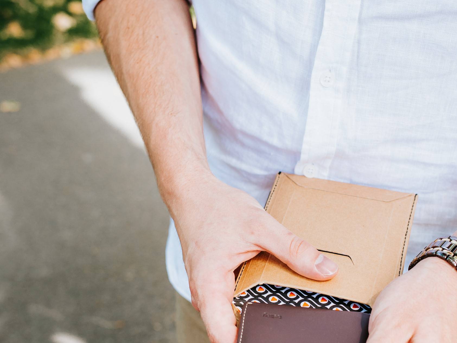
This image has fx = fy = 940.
(1) In this image, is the kraft cardboard box over 100 centimetres away from the camera? Write 1 for yes and 0 for no.
Solution: 0
(2) How much distance lies between the spot at pixel (394, 308) and the kraft cardboard box at (334, 235), point to point?
Solution: Measured point to point, the spot at pixel (394, 308) and the kraft cardboard box at (334, 235) are 9.6 centimetres apart.
(3) Distance, the spot at pixel (247, 32) to the spot at pixel (221, 90)?
Solution: The actual distance between the spot at pixel (247, 32) and the spot at pixel (221, 90) is close to 6.7 centimetres.
(4) What's the range from the camera to the spot at pixel (269, 163)?
Solution: The spot at pixel (269, 163) has a depth from the camera of 76.0 centimetres.
(5) What's farther from the viewpoint: the spot at pixel (247, 32) or the spot at pixel (394, 308)?
Solution: Of the two, the spot at pixel (247, 32) and the spot at pixel (394, 308), the farther is the spot at pixel (247, 32).
(6) Say the depth of the spot at pixel (221, 90).
Solution: From the lens, the spot at pixel (221, 90) is about 77.1 centimetres away.
